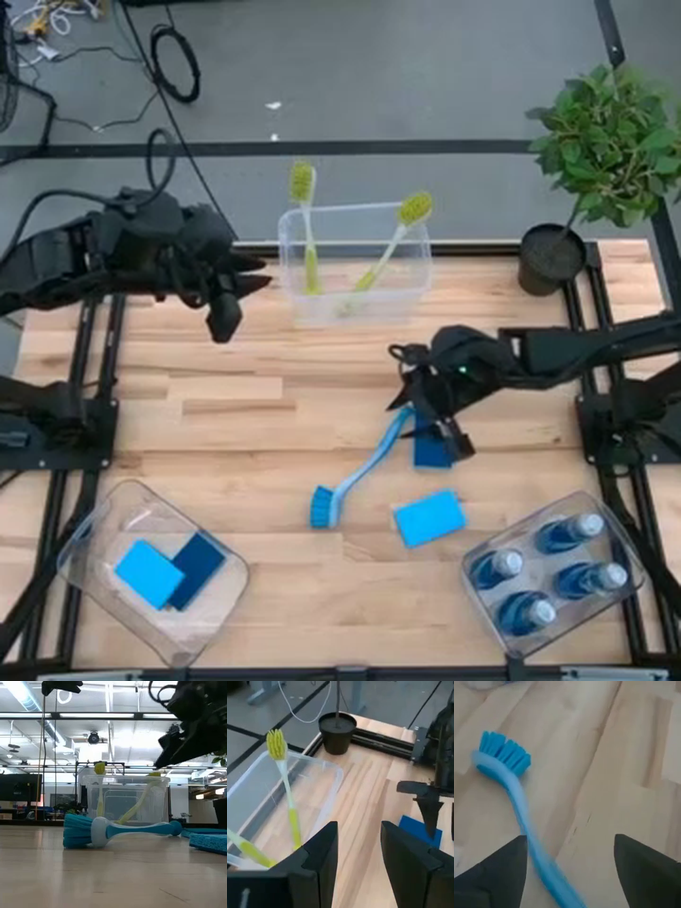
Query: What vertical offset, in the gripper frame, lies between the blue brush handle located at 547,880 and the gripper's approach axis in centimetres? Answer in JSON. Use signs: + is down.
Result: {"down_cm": 7.9}
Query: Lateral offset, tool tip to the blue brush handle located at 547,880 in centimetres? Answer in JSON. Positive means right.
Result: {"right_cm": -1.4}
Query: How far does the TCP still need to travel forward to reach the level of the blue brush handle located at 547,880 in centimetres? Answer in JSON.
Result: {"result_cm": 6.9}
